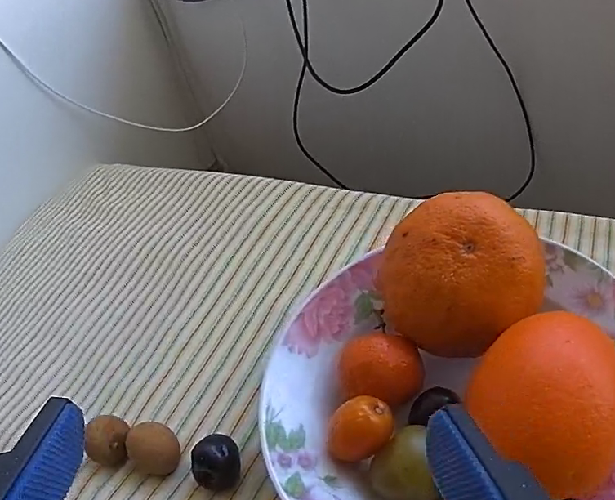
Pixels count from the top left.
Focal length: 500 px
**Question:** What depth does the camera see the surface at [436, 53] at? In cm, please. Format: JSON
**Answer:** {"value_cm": 44.0}

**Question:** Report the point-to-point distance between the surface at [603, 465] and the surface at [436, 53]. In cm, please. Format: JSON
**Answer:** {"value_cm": 40.0}

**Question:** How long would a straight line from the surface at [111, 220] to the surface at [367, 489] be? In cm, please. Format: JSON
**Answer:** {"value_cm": 32.0}

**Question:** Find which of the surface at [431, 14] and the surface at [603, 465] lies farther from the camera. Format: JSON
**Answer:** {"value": "surface at [431, 14]"}

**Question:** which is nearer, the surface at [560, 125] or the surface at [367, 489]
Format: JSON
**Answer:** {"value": "surface at [367, 489]"}

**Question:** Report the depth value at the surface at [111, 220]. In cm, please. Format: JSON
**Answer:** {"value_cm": 40.7}

